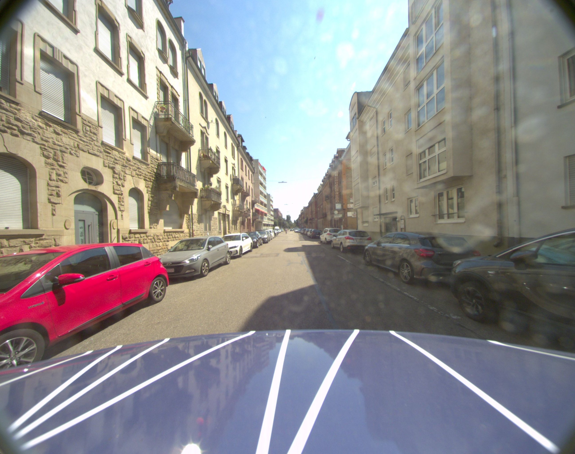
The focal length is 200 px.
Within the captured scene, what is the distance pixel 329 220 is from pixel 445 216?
34.7 metres

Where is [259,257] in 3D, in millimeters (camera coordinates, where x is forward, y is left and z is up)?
(12291, 1785, -1727)

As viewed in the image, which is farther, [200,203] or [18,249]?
[200,203]

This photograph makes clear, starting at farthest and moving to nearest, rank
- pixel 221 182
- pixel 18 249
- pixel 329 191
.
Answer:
1. pixel 329 191
2. pixel 221 182
3. pixel 18 249

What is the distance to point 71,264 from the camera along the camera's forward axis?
3.16m

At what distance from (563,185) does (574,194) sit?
0.34 m

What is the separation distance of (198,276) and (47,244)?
441cm

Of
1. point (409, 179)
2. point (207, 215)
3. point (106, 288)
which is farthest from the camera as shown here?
point (207, 215)

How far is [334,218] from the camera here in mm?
38702

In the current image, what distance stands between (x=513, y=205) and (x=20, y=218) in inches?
595

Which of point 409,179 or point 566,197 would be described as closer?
point 566,197

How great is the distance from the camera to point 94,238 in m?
7.91

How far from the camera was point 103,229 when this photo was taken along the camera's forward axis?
819 cm

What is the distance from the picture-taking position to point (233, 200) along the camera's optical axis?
2871 cm

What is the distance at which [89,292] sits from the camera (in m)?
3.16

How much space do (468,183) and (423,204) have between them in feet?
10.3

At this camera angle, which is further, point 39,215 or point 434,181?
point 434,181

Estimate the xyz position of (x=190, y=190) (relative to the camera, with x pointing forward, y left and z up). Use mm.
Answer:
(13234, 6465, 2538)

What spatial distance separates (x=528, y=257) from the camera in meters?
2.61

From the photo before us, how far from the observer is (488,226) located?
25.1 ft

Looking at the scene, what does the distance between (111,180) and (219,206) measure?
11228 millimetres

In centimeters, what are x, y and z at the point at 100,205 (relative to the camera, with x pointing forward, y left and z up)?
(815, 759, 95)

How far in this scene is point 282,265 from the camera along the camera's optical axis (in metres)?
9.19
